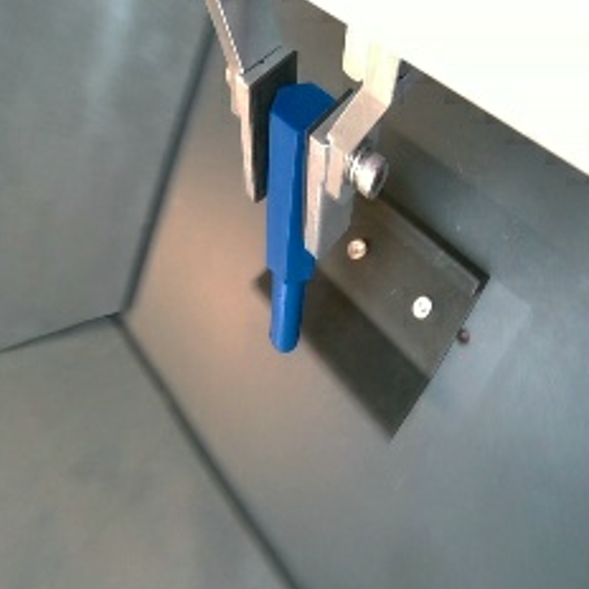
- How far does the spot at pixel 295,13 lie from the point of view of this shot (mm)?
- 294 millimeters
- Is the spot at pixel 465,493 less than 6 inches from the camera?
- No
